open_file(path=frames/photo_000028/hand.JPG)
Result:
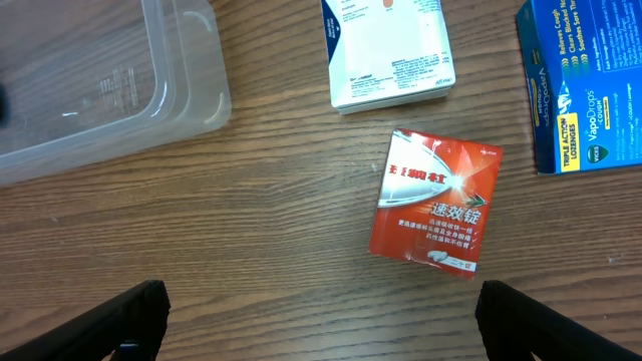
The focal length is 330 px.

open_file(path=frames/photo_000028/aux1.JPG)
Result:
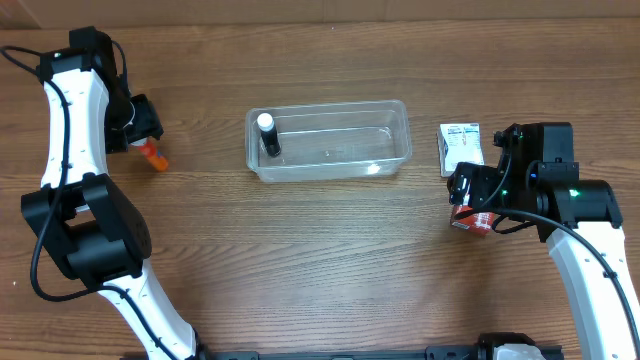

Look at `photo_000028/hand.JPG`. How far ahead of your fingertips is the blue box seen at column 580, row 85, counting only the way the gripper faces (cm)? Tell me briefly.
Around 12.3 cm to go.

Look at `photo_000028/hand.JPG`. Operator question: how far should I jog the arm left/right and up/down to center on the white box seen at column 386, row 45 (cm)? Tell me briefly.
4.3 cm right and 6.3 cm up, roughly.

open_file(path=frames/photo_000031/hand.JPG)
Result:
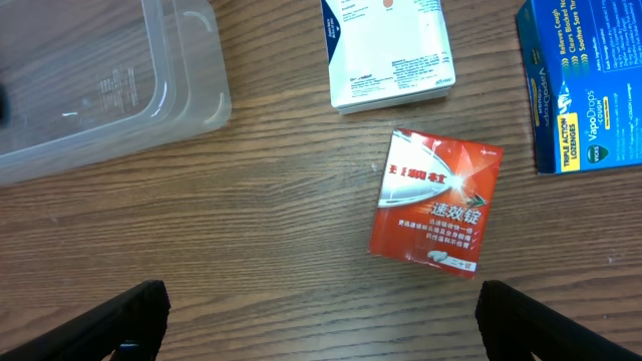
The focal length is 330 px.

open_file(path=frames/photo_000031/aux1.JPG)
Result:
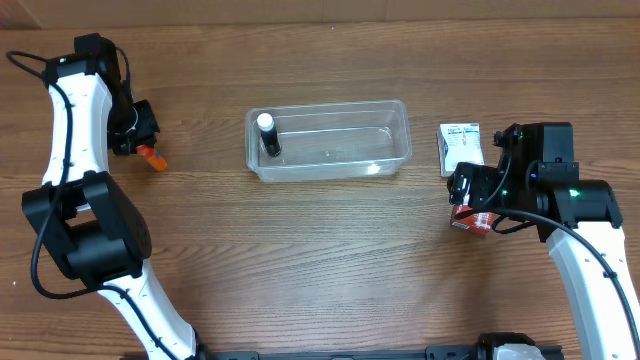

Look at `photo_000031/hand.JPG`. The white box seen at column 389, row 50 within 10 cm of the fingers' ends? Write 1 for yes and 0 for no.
0

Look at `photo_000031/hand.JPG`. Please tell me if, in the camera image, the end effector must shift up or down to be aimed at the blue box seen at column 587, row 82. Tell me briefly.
Shift up, then it points at the blue box seen at column 587, row 82.

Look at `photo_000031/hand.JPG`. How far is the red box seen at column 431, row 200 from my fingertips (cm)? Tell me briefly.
13.9 cm.

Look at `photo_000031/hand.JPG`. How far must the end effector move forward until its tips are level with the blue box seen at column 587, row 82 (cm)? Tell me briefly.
It's 12.3 cm.

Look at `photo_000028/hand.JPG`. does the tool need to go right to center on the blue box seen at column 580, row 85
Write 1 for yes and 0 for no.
1

